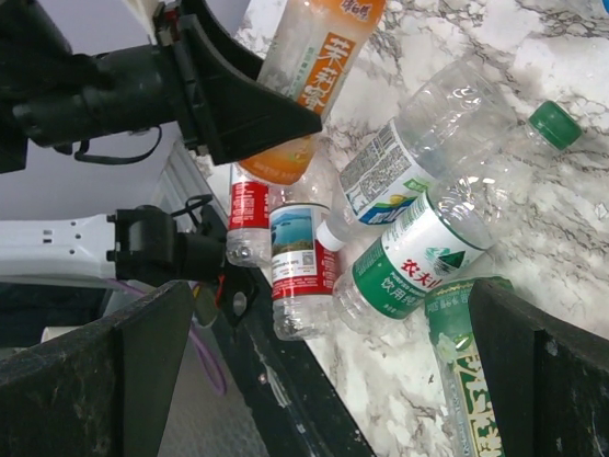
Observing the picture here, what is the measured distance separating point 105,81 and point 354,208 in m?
0.202

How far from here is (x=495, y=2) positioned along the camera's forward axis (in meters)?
0.383

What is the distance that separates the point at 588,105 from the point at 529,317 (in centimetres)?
27.6

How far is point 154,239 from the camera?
566 millimetres

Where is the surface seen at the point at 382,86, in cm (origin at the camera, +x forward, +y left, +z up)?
(47.4, -8.0, 14.4)

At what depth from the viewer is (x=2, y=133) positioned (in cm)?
34.3

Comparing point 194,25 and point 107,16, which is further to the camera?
point 107,16

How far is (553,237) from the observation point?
317 millimetres

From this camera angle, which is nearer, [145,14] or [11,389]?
[11,389]

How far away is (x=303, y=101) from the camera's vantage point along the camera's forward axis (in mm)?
359

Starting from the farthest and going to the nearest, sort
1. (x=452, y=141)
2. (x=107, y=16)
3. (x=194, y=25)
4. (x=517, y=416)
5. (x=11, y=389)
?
(x=107, y=16) > (x=452, y=141) > (x=194, y=25) > (x=517, y=416) > (x=11, y=389)

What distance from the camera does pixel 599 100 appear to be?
305 millimetres

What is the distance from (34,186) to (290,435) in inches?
23.06

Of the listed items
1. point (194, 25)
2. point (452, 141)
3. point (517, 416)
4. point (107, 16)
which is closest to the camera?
point (517, 416)

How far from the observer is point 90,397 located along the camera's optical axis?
0.310ft

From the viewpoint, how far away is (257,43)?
0.687 metres

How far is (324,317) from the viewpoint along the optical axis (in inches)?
17.87

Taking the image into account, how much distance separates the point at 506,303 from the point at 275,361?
0.455 metres

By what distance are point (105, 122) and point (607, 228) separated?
34.6cm

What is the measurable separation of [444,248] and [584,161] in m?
0.113

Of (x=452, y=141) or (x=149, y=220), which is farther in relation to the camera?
(x=149, y=220)

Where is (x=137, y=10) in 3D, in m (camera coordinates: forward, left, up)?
(0.302, 0.102, 0.134)

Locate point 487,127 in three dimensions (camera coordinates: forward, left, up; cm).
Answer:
(34.5, -13.8, 7.6)
